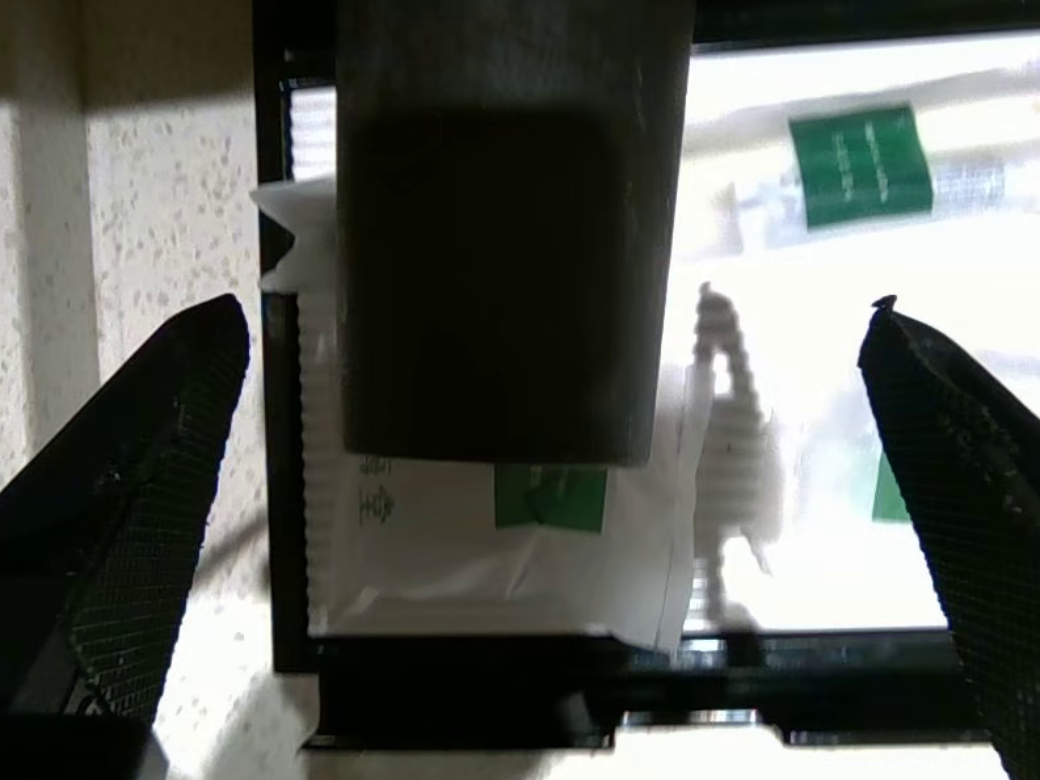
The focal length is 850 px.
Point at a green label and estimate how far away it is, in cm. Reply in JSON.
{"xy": [860, 157], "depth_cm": 20.9}
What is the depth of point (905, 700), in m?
0.209
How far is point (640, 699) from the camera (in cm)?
21.4
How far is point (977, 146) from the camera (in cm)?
20.5
